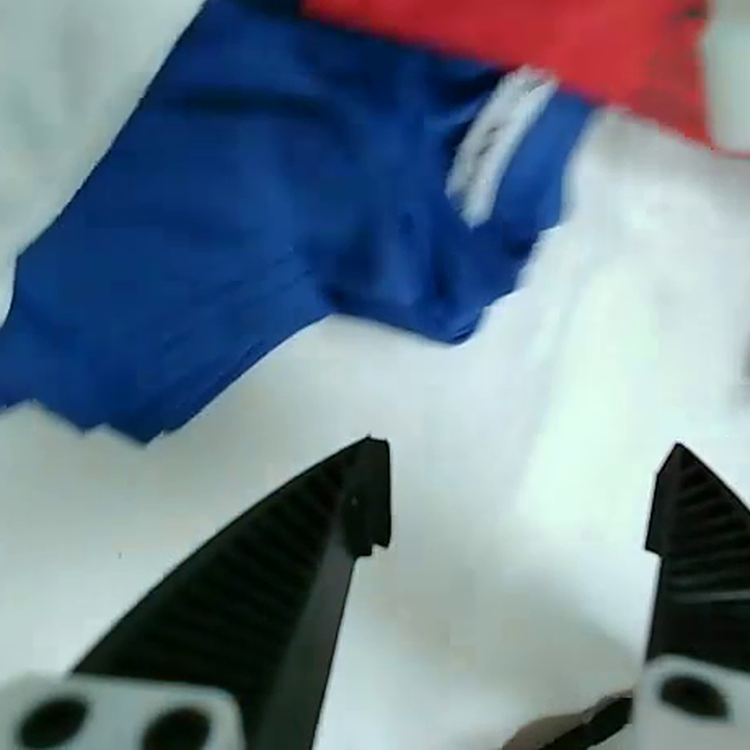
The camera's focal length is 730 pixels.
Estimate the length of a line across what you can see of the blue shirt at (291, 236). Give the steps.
Actual size ≈ 13.7 cm
Endpoints: (141, 442), (429, 49)
Apparent size = √((429 − 141)² + (442 − 49)²) = 487 px
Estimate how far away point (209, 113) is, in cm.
17.3
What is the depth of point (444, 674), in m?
0.257
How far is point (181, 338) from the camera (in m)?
0.204
